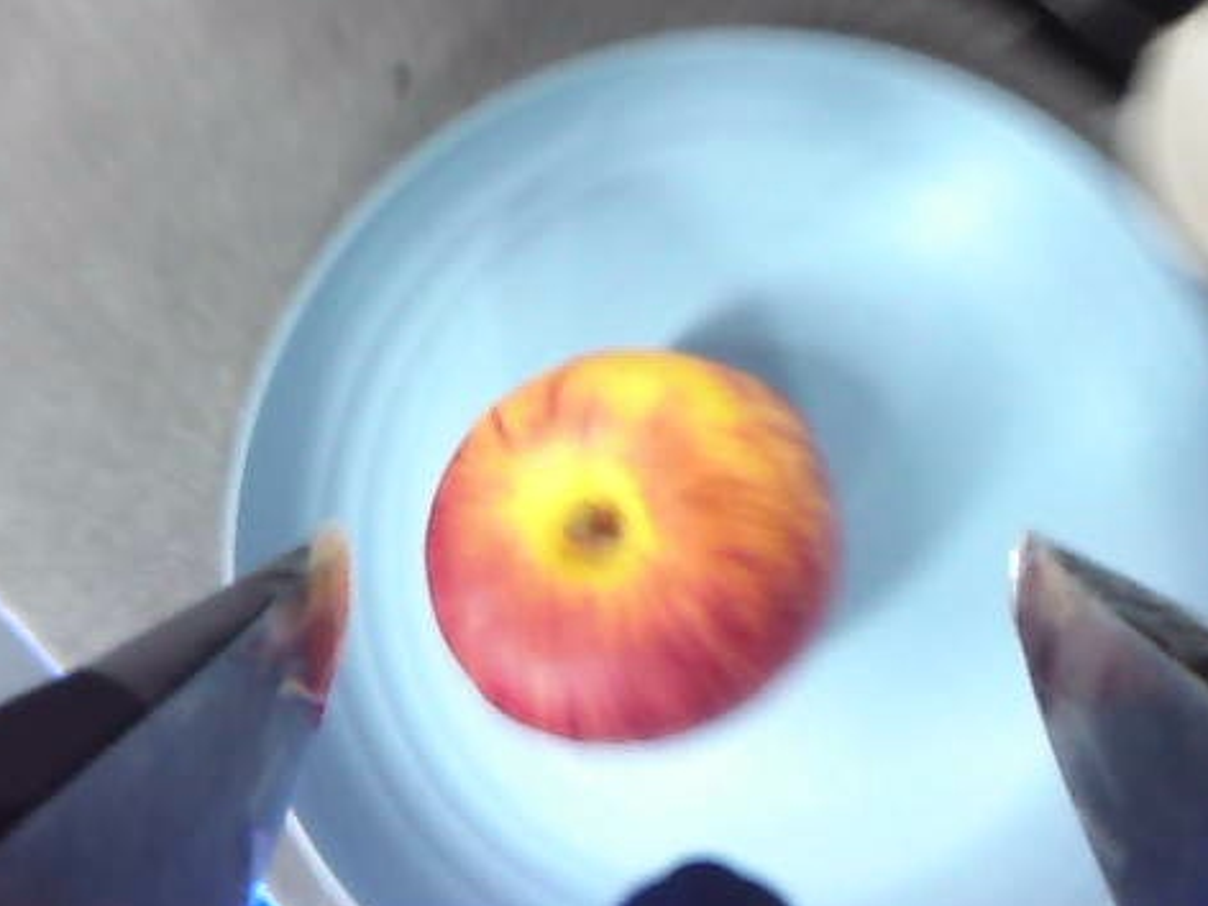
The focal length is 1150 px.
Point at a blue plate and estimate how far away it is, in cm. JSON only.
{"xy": [999, 321], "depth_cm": 23.4}
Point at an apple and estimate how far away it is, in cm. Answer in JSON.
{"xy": [628, 538], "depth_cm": 18.2}
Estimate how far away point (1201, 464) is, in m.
0.216
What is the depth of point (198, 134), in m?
0.270
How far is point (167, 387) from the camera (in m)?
0.267
